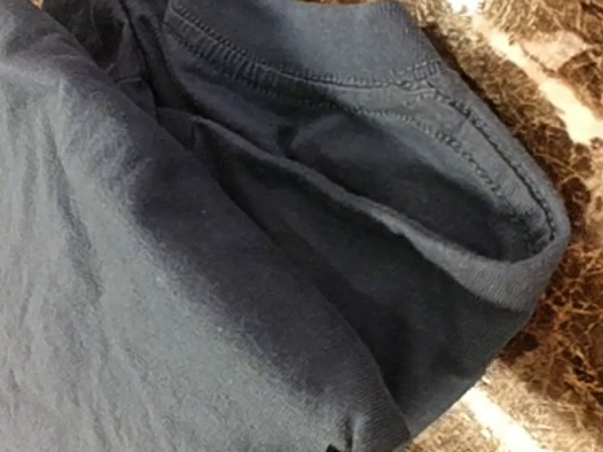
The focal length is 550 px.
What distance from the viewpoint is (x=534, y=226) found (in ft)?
0.346

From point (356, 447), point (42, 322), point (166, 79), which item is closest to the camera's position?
point (356, 447)

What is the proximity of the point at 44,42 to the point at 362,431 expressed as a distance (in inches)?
5.66

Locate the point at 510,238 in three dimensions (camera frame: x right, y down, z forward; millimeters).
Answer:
(43, 3, 108)

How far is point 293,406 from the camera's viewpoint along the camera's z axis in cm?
10.2

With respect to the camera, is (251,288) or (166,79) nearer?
(251,288)

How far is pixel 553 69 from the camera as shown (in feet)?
0.338

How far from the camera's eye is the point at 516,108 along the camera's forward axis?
109 mm

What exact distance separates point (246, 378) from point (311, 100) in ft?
0.226

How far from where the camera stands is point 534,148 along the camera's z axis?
108 millimetres

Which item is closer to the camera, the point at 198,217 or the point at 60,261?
the point at 198,217

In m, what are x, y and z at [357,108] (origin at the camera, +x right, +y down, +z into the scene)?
(0.013, -0.028, 0.127)

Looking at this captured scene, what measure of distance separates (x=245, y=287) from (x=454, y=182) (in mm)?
49

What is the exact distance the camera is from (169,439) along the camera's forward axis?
14.8 cm

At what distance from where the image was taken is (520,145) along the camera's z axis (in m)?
0.107

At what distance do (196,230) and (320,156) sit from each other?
0.036 meters

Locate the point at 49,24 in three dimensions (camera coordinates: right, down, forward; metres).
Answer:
(-0.083, -0.063, 0.158)

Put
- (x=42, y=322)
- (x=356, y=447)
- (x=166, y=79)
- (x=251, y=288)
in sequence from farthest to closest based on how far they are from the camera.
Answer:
1. (x=42, y=322)
2. (x=166, y=79)
3. (x=251, y=288)
4. (x=356, y=447)

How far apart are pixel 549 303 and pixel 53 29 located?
162 millimetres

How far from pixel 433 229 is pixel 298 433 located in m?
0.051

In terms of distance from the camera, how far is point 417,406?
0.117 m

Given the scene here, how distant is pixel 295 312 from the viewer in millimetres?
107

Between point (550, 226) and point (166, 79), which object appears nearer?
point (550, 226)
